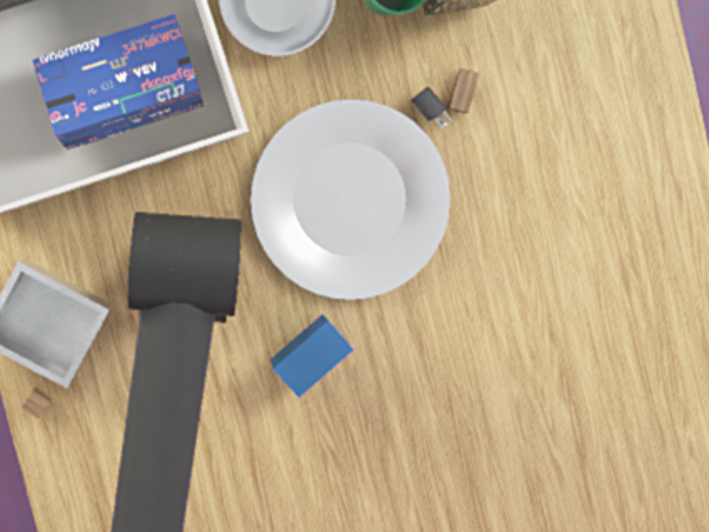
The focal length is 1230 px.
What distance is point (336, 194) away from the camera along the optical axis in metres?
1.423

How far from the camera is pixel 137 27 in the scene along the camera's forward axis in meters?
1.318

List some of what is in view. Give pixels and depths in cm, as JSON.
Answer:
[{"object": "block", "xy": [311, 356], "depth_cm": 137.2}, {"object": "plate", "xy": [351, 199], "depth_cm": 142.5}]

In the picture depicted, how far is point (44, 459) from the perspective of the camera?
1.410m

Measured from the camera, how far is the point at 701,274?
1.487 meters

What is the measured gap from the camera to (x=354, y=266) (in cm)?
142.8

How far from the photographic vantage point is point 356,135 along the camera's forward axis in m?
1.417

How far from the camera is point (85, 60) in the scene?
51.58 inches
